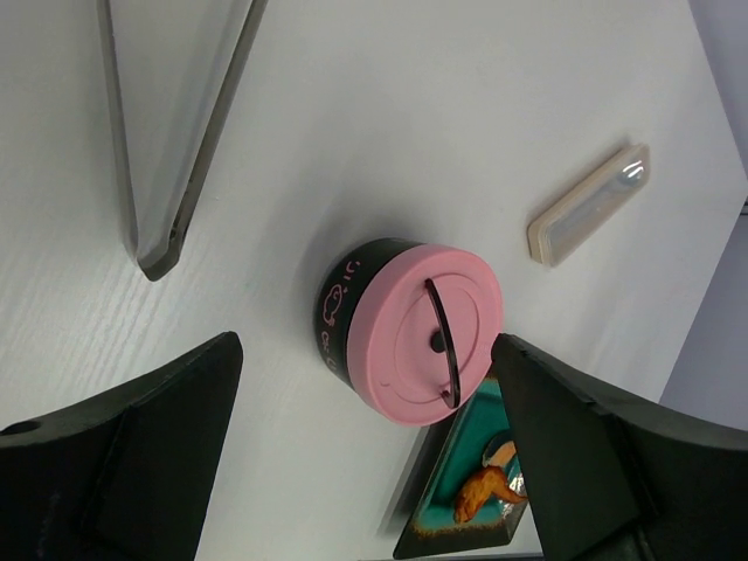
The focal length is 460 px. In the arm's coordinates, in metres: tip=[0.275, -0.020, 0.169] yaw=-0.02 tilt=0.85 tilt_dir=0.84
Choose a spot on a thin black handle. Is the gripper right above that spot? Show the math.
Thin black handle: pixel (444, 345)
Spot straight below the gripper: (212, 260)
Error right in the picture ≈ 0.123 m
Error up in the picture ≈ -0.058 m
Picture right, in the arm's axes = (cos(yaw), sin(yaw)) = (cos(-0.02), sin(-0.02)) = (1.000, -0.020)
Picture up, in the arm's axes = (-sin(yaw), cos(yaw)) = (0.020, 1.000)
Move = error right · picture right + error up · picture up = 0.123 · (1.000, -0.020) + (-0.058) · (0.020, 1.000) = (0.122, -0.060) m
New position = tip + move = (0.275, -0.020) + (0.122, -0.060) = (0.397, -0.080) m
Length of the move = √(0.122² + (-0.060)²) = 0.136 m
Lined up (within 0.02 m)? 0.136 ≥ 0.02, so no
